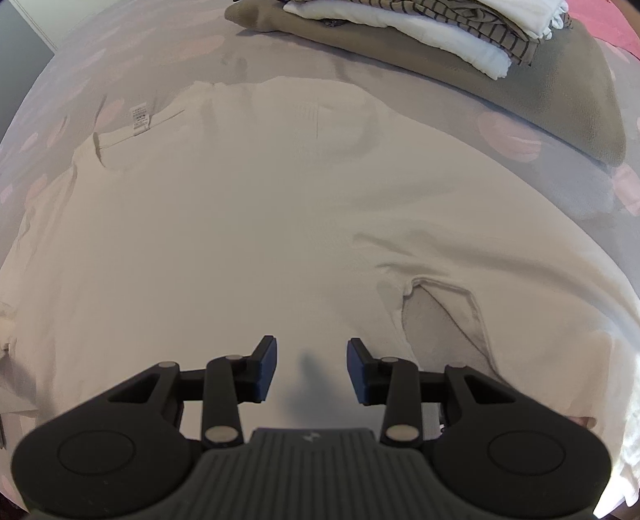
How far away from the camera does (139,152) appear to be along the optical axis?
0.311 meters

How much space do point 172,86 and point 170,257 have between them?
0.934 feet

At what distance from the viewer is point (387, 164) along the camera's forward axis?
0.259 meters

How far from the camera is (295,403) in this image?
0.199 m

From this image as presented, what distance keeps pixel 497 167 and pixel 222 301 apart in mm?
269

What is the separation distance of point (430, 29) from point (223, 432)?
1.117ft

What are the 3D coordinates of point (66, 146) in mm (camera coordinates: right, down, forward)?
(-438, -204, 371)

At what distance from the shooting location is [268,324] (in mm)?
218

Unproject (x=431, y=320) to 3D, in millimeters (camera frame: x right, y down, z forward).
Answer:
(81, 43, 210)

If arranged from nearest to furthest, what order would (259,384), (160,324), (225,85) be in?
1. (259,384)
2. (160,324)
3. (225,85)

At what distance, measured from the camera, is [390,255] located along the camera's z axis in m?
0.229

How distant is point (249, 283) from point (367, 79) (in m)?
0.257

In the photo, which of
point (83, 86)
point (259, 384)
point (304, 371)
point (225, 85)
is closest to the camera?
point (259, 384)

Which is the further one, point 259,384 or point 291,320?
point 291,320

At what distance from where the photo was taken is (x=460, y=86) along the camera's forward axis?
0.270 m

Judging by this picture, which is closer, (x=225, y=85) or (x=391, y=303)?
(x=391, y=303)

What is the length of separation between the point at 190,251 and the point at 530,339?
0.950 ft

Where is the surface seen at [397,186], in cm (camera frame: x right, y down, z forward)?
(6.5, -6.2, 25.0)

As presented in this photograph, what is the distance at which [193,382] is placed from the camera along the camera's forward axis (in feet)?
0.272

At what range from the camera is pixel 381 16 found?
240 mm

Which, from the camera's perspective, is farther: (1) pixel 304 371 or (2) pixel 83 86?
(2) pixel 83 86

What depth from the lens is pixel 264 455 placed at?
4.8 centimetres

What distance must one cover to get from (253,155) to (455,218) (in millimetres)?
192
